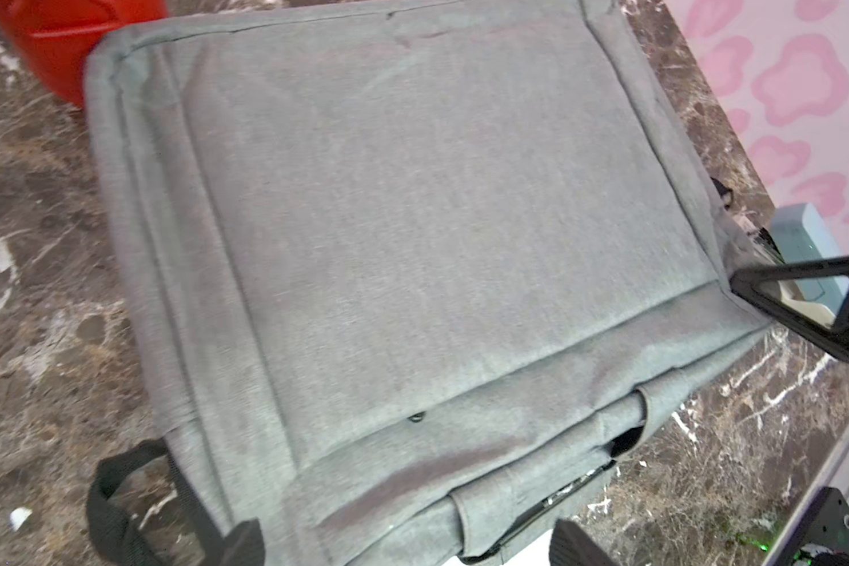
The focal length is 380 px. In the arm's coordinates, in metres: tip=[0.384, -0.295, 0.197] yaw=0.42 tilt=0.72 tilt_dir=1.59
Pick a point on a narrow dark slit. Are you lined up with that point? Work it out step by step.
Narrow dark slit: at (553, 505)
Spot straight below the gripper: (338, 467)
Gap right in the picture ≈ 0.144 m
Gap up in the picture ≈ -0.033 m
Picture right, in the arm's axes = (cos(yaw), sin(yaw)) = (cos(0.42), sin(0.42)) = (0.913, 0.408)
Picture up, in the arm's axes = (-sin(yaw), cos(yaw)) = (-0.408, 0.913)
Move = gap right · picture right + gap up · picture up = 0.144 · (0.913, 0.408) + (-0.033) · (-0.408, 0.913) = (0.145, 0.029) m
New position = tip + move = (0.384, -0.295) + (0.145, 0.029) = (0.529, -0.266) m
Length of the move = √(0.145² + 0.029²) = 0.148 m
Lined up (within 0.02 m)? 0.148 ≥ 0.02, so no
